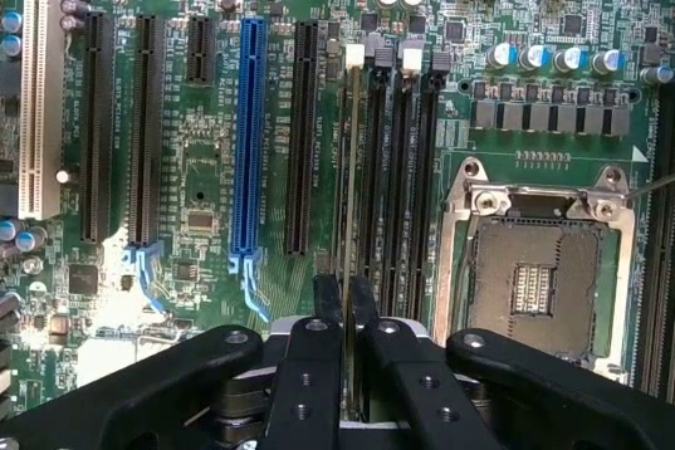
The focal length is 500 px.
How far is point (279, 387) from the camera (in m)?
0.085
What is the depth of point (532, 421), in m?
0.092
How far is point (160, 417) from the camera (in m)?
0.086
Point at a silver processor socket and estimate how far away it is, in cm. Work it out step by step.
Pixel: (533, 274)
Opposite edges: (438, 262), (630, 274)
Span in the image = sqrt((630 - 438)^2 + (274 - 262)^2) = 192 px
True span ≈ 7.7 cm
Depth = focal length * true span / span in the image = 500 * 7.7 / 192 = 20.1 cm
